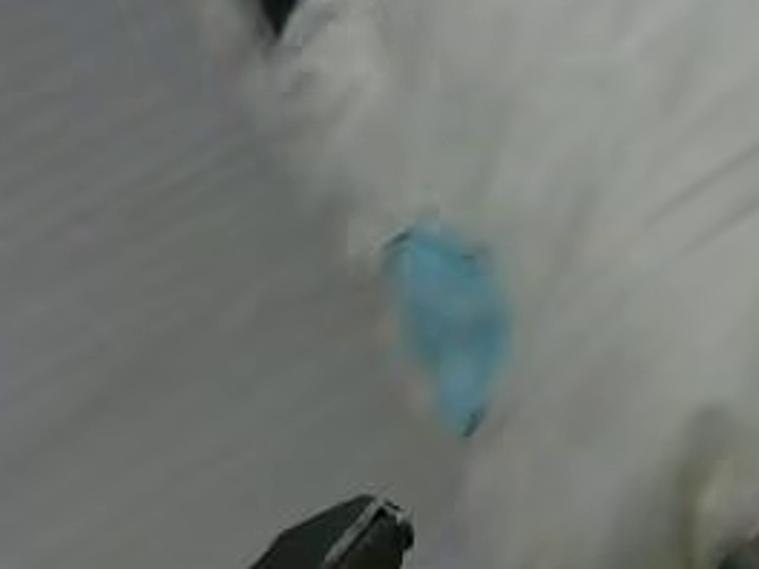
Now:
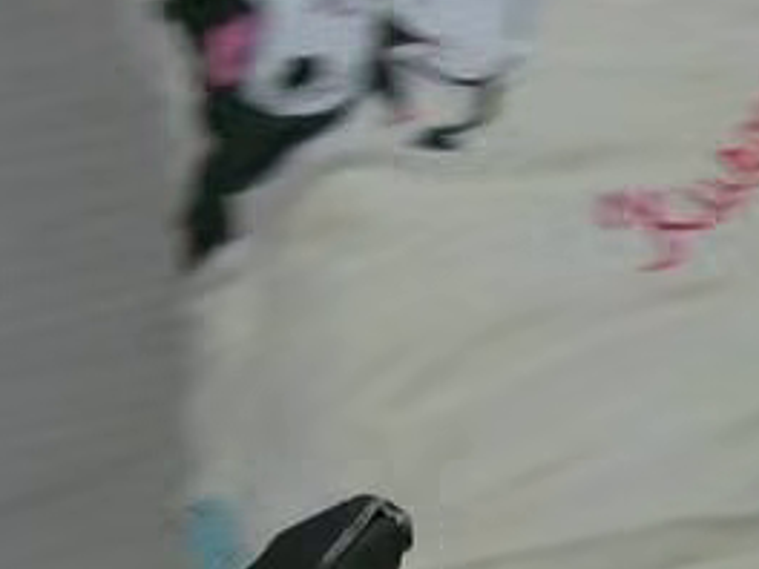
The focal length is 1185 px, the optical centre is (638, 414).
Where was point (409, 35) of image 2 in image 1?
out of view
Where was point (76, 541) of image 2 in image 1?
[161, 426]
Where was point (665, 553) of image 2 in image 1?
out of view
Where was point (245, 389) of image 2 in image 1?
[412, 104]
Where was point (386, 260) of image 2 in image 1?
out of view
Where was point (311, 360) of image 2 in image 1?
[491, 35]
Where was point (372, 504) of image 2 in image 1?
on the gripper
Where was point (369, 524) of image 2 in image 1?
on the gripper
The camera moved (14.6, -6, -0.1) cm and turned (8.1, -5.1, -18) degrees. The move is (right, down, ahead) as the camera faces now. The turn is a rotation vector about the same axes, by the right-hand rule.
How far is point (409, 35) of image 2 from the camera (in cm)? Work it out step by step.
Match in image 1: out of view, so can't triangulate
Estimated depth ≈ 50.9 cm
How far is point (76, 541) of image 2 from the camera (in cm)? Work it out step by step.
Match in image 1: (161, 426)
Lens distortion: small
Corrected for the turn = (161, 426) rotated by (-8.1, 5.1, 18) degrees = (270, 461)
Shift in x = 270 − 76 = 194 px
Pixels from centre = 270 − 638 = -368 px
Depth = (focal length × move right − pixels from centre × move ahead) / shift = (1185 × 14.6 − (-368) × (-0.1)) / 194 = (17301 − 36.8) / 194 = 17264.2 / 194 = 89.0 cm
